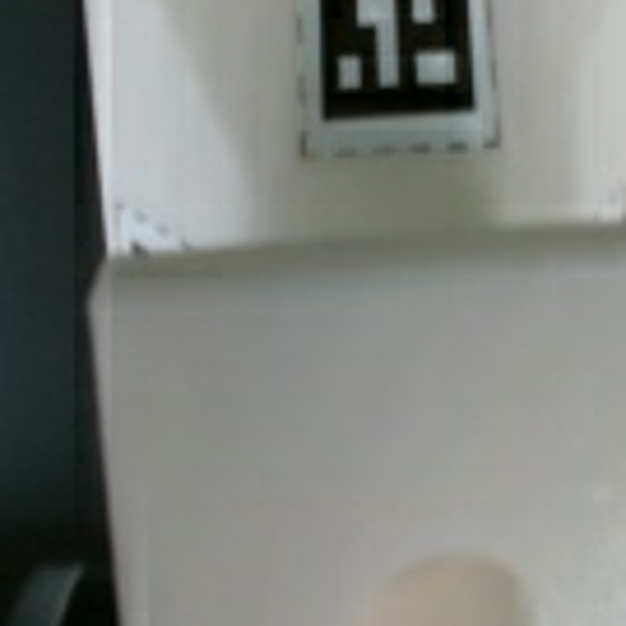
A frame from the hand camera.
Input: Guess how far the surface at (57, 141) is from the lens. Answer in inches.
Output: 4.7 in from the camera.
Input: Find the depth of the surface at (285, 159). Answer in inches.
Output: Roughly 3.3 in.
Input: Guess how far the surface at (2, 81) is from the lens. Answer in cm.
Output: The camera is 11.6 cm from the surface at (2, 81).
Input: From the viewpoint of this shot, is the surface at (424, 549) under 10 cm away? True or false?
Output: true
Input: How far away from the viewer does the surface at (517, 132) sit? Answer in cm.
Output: The surface at (517, 132) sits about 9.1 cm away.
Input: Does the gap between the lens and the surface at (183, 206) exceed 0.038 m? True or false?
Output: true
